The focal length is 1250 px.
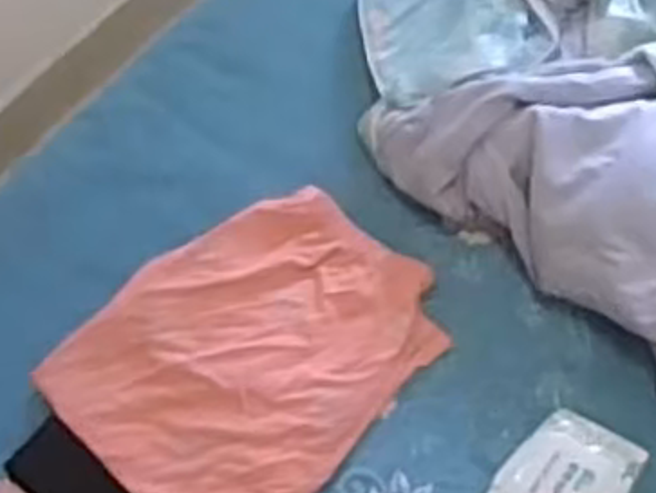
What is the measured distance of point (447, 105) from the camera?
1142 millimetres

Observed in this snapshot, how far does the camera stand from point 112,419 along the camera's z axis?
1.06 m

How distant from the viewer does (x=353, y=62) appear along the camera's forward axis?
1259mm

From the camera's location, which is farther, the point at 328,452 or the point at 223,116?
the point at 223,116

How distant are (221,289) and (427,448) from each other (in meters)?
0.23

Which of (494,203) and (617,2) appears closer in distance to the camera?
(494,203)

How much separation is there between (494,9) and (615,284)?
1.034 ft

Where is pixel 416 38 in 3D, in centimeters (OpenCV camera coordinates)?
(8.6, -20.2, 121.0)

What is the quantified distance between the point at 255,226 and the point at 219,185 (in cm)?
6.4

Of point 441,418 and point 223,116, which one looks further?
point 223,116

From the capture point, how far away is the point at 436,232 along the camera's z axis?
117.2 cm

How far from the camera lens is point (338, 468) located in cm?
105.8

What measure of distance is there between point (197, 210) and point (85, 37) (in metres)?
0.76

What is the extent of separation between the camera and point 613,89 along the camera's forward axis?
3.664 ft

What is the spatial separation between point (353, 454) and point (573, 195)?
29.4cm

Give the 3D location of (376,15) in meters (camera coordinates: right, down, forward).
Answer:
(0.048, -0.229, 1.235)

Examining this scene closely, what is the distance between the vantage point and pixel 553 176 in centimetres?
107.1

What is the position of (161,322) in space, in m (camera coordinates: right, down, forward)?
(-0.145, 0.066, 1.094)

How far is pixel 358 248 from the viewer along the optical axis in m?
1.14

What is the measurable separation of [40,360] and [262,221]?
9.21 inches

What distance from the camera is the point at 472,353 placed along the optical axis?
3.664ft
